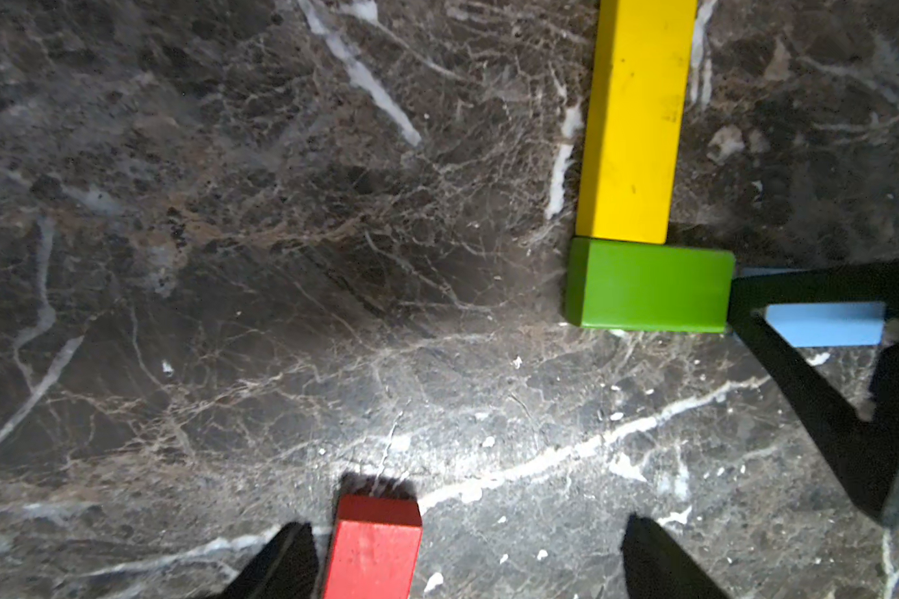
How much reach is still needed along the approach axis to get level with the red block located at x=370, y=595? 2.9 centimetres
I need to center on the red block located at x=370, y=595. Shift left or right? left
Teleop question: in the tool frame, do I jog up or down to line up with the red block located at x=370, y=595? down
